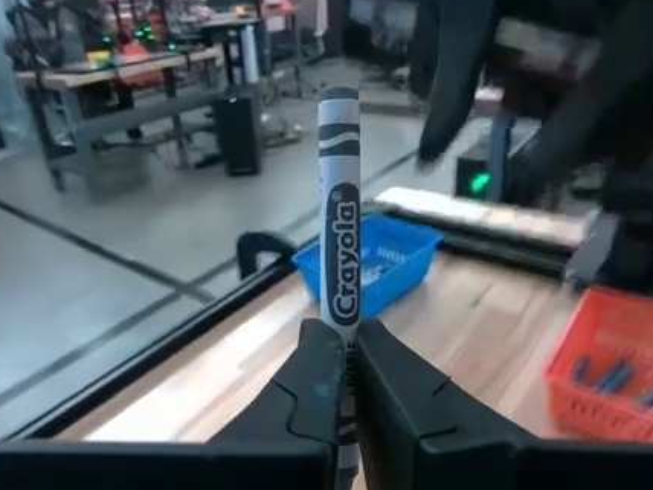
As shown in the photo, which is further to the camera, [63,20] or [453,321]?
[63,20]

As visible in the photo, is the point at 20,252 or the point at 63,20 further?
the point at 63,20

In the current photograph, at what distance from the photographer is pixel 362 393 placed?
0.09 meters

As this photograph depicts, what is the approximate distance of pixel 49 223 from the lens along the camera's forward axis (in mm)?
3122

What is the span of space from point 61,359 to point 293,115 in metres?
3.60

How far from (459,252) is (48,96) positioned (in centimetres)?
357.8

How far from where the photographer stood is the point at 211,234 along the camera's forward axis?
9.330ft

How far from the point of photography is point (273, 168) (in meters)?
3.79

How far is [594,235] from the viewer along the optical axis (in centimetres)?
64.5

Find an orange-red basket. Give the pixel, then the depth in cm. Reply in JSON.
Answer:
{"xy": [647, 365], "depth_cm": 47.3}

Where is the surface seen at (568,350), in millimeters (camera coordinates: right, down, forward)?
(213, 94, 444)

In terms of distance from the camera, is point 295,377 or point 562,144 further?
point 562,144

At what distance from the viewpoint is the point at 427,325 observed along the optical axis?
0.55 meters

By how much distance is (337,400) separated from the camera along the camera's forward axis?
2.79 inches

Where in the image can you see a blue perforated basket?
(373, 264)

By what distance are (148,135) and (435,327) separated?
4.18 m

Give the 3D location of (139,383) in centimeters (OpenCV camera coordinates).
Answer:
(-18.9, 14.0, 48.4)

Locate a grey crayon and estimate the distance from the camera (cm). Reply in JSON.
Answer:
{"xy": [339, 211], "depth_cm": 10.2}

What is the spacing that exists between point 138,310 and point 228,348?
1819mm

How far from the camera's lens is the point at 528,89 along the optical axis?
0.666 feet
